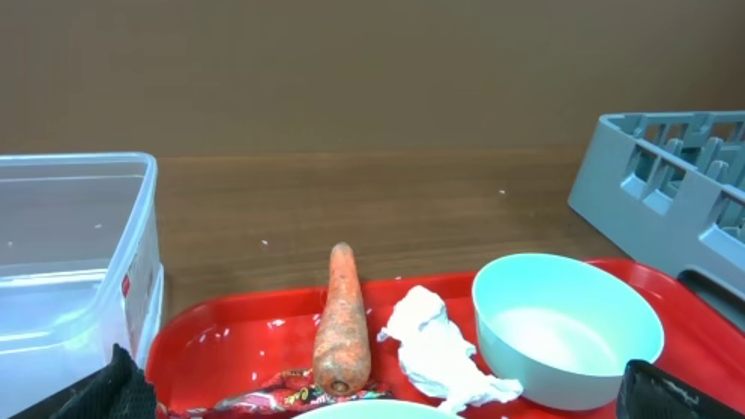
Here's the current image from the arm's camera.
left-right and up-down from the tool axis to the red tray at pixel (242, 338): Left by 9.7 centimetres / down by 15.0 centimetres
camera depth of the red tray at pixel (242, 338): 33.1 centimetres
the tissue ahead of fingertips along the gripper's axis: 15.9 centimetres
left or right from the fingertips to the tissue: Right
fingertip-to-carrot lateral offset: Left by 2.4 centimetres
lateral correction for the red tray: Left
